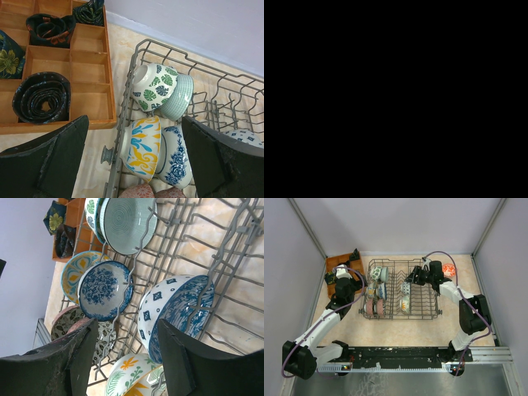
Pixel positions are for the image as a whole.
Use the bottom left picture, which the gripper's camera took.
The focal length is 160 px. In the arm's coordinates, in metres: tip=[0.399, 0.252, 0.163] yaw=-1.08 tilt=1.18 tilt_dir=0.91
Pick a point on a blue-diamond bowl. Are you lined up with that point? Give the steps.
Blue-diamond bowl: pixel (163, 301)
Where the gripper would land if lowered straight down: (144, 320)
Offset right in the image ≈ 0.022 m
Offset up in the image ≈ 0.018 m
Image right, in the arm's axes = (cos(yaw), sin(yaw)) = (cos(-1.08), sin(-1.08)) = (0.471, -0.882)
Image up, in the arm's axes = (-sin(yaw), cos(yaw)) = (0.882, 0.471)
Move = offset right * image right + offset up * image up = 0.022 * (0.471, -0.882) + 0.018 * (0.882, 0.471) = (0.026, -0.011) m
Goal = tip + move = (0.399, 0.252) + (0.026, -0.011) = (0.425, 0.241) m
Length of the move = sqrt(0.026^2 + (-0.011)^2) = 0.028 m
Lined up (within 0.02 m)? 0.028 >= 0.02, so no
